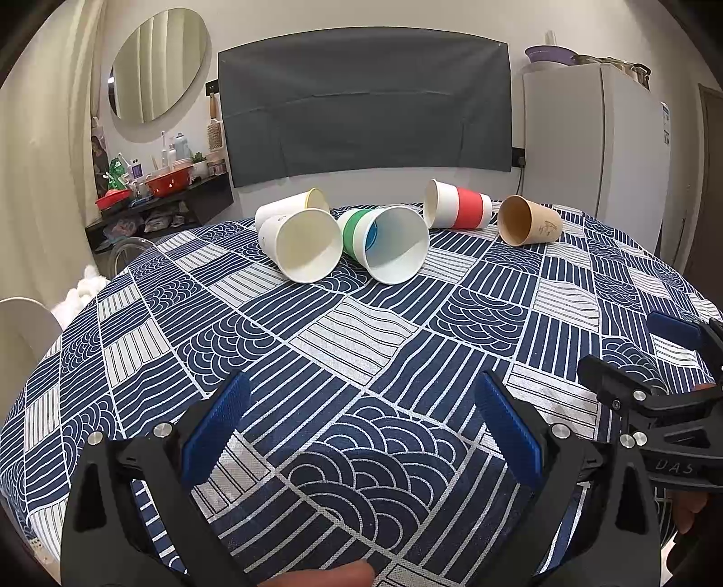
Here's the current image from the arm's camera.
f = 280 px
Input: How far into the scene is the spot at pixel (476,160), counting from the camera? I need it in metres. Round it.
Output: roughly 0.96 m
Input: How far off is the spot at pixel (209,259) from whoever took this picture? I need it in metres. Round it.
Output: roughly 0.36 m
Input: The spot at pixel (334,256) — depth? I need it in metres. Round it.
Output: roughly 0.29 m
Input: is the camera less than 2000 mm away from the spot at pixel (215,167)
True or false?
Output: true
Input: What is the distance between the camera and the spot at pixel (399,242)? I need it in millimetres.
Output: roughly 293 mm
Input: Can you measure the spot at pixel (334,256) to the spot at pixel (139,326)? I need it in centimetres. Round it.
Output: roughly 23 cm
